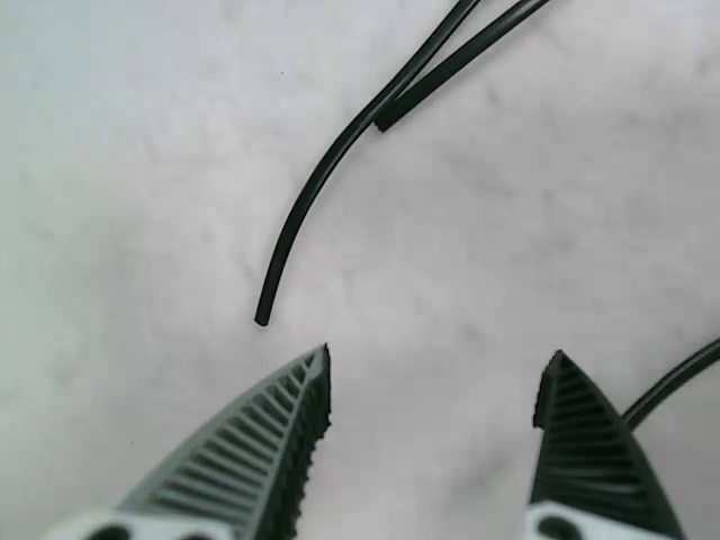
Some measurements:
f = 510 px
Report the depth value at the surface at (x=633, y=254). approximately 13.1 centimeters
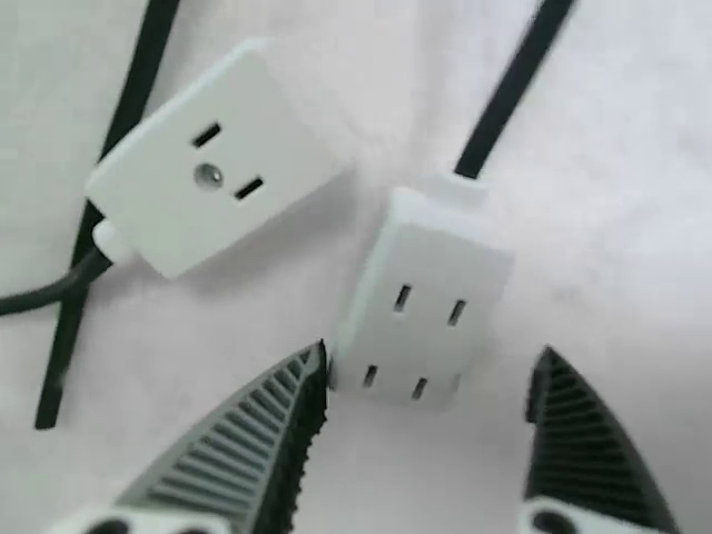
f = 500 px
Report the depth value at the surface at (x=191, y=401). approximately 13.9 centimeters
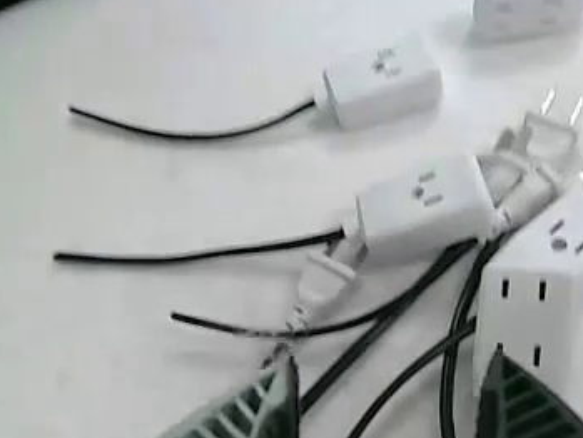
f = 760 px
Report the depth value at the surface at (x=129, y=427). approximately 26.5 centimeters
